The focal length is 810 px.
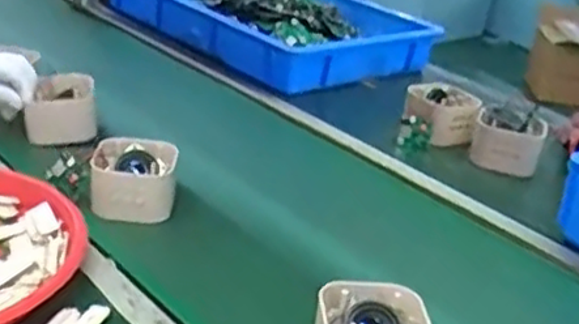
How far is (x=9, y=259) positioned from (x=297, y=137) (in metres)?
0.50

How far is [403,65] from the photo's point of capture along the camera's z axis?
140.8 cm

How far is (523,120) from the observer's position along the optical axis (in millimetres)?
1099

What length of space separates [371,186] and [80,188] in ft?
1.21

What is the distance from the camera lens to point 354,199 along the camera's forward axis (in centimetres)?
104.0

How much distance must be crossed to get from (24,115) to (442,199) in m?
0.53

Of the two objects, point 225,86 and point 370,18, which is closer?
point 225,86

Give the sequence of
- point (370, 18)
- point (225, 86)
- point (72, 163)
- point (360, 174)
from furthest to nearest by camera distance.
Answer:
point (370, 18), point (225, 86), point (360, 174), point (72, 163)

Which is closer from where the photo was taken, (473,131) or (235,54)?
(473,131)

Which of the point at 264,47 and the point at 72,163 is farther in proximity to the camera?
the point at 264,47

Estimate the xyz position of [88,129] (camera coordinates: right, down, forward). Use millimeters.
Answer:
(-258, -41, 1028)

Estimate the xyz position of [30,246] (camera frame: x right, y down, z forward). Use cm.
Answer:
(-24.5, 8.0, 76.0)

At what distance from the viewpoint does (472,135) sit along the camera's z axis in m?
1.12

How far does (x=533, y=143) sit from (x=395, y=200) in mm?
214

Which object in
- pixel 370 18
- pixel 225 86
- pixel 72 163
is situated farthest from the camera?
pixel 370 18

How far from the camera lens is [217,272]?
2.913 ft

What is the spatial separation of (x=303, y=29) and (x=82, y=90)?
47.3cm

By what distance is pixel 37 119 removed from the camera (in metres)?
1.01

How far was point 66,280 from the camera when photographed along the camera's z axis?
0.70 meters

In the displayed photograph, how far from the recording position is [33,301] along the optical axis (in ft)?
2.22

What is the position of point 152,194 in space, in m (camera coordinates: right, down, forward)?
(-0.148, 0.035, 0.869)

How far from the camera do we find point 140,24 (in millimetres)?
1501

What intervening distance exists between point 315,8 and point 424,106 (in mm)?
346
